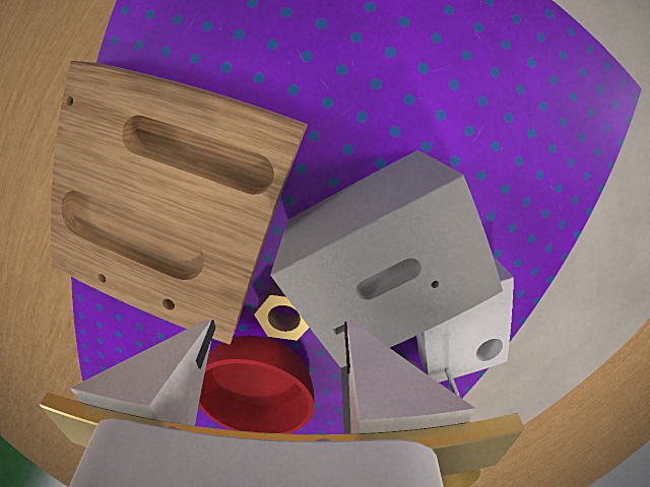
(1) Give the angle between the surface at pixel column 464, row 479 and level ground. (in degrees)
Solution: About 82 degrees.
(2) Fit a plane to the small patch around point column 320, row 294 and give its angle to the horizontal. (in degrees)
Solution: About 0 degrees.
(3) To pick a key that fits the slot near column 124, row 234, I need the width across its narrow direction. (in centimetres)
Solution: About 3.5 cm.
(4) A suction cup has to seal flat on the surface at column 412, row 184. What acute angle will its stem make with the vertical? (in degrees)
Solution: About 90 degrees.
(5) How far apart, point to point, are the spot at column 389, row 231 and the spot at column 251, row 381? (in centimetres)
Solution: About 21.7 cm.
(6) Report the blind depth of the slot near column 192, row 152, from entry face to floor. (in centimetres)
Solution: About 1.9 cm.
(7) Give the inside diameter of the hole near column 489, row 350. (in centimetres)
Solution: About 2.4 cm.
